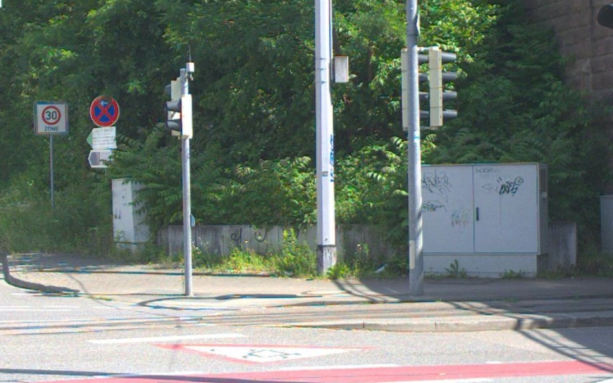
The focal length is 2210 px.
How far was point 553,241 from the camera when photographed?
3400cm

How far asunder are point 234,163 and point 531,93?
5513 millimetres

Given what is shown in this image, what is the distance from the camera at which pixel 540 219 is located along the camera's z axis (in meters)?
34.1

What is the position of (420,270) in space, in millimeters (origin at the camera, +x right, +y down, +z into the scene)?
(1798, 1228, 34875)

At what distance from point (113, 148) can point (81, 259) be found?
4129 mm

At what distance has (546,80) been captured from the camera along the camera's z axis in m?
38.4

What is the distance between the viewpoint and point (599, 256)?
34694 millimetres

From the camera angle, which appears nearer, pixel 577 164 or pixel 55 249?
pixel 577 164

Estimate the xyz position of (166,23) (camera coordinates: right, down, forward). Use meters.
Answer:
(-2.56, -3.06, 40.61)

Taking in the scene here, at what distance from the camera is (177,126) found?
124ft

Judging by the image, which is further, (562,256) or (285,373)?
(562,256)

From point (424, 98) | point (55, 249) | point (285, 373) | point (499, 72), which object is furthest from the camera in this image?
point (55, 249)

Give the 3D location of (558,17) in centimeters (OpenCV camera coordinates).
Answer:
(449, -309, 3977)

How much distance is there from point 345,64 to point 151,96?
25.6ft

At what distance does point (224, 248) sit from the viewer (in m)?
36.7

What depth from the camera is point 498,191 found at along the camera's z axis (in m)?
34.4

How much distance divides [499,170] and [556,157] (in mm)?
3002

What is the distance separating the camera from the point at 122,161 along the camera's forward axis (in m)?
38.4

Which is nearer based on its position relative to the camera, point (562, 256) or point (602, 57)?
point (562, 256)

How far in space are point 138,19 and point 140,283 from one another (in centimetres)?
844

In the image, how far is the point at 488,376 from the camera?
61.5 ft

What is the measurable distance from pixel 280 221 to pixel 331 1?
3.67 meters

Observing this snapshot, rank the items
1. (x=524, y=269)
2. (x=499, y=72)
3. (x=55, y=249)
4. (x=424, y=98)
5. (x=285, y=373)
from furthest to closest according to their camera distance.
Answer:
(x=55, y=249)
(x=499, y=72)
(x=524, y=269)
(x=424, y=98)
(x=285, y=373)
